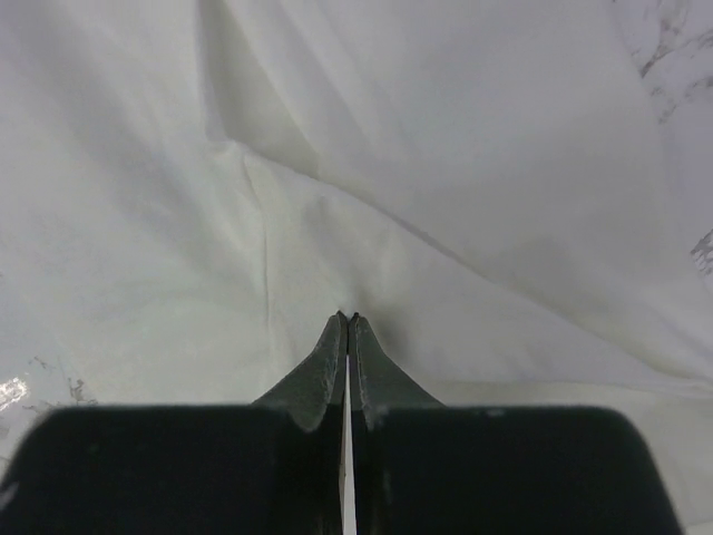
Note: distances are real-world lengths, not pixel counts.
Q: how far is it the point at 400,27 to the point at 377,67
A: about 1.5 centimeters
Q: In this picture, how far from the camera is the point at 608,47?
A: about 15.6 centimeters
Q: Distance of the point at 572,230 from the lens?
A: about 17.1 centimeters
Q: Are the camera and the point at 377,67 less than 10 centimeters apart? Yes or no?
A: no
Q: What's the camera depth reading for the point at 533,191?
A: about 16.7 centimeters
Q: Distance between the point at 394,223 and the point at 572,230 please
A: about 7.1 centimeters
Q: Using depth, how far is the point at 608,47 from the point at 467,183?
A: about 7.0 centimeters
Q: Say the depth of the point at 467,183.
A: about 16.4 centimeters
